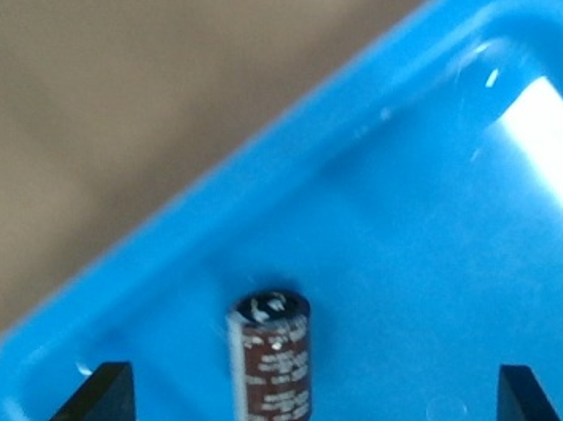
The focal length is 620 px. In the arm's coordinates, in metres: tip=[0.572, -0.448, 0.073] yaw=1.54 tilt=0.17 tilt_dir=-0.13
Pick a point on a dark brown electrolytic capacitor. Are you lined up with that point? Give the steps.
Dark brown electrolytic capacitor: at (272, 361)
Where the gripper would land: (330, 284)
Gap right in the image ≈ -0.019 m
Gap up in the image ≈ -0.018 m
Image right, in the arm's axes = (cos(yaw), sin(yaw)) = (cos(1.54), sin(1.54)) = (0.031, 1.000)
Image up, in the arm's axes = (-sin(yaw), cos(yaw)) = (-1.000, 0.031)
Move = gap right * image right + gap up * image up = -0.019 * (0.031, 1.000) + (-0.018) * (-1.000, 0.031) = (0.017, -0.020) m
Target = tip + move = (0.572, -0.448) + (0.017, -0.020) = (0.589, -0.468) m
Distance to move = sqrt(0.017^2 + (-0.020)^2) = 0.026 m
Lined up (within 0.02 m)? 0.026 >= 0.02, so no
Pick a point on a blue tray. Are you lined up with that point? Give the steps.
Blue tray: at (508, 239)
Where the gripper would land: (330, 284)
Gap right in the image ≈ 0.065 m
Gap up in the image ≈ 0.018 m
Image right, in the arm's axes = (cos(yaw), sin(yaw)) = (cos(1.54), sin(1.54)) = (0.031, 1.000)
Image up, in the arm's axes = (-sin(yaw), cos(yaw)) = (-1.000, 0.031)
Move = gap right * image right + gap up * image up = 0.065 * (0.031, 1.000) + 0.018 * (-1.000, 0.031) = (-0.016, 0.066) m
Target = tip + move = (0.572, -0.448) + (-0.016, 0.066) = (0.556, -0.382) m
Distance to move = sqrt((-0.016)^2 + 0.066^2) = 0.068 m
Lined up (within 0.02 m)? 0.068 >= 0.02, so no
